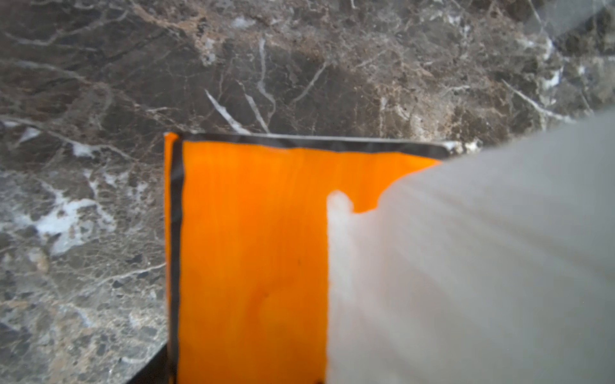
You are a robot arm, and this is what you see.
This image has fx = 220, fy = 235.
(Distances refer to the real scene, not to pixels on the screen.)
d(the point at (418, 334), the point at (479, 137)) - 14.5 centimeters
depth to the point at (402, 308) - 14.1 centimeters
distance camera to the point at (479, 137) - 17.0 centimeters
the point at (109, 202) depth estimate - 11.4 centimeters
